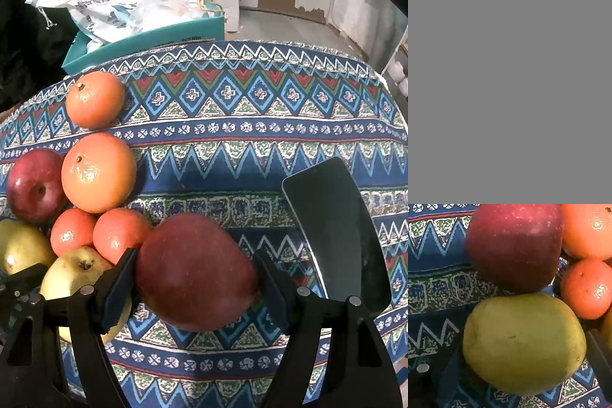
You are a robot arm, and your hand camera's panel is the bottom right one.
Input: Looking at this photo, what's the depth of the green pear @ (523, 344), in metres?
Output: 0.078
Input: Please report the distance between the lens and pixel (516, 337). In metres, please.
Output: 0.079
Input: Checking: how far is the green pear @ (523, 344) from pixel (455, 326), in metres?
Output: 0.069
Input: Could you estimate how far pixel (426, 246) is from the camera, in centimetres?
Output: 13.1
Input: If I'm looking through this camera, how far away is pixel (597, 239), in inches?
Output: 4.7
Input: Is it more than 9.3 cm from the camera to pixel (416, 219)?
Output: yes
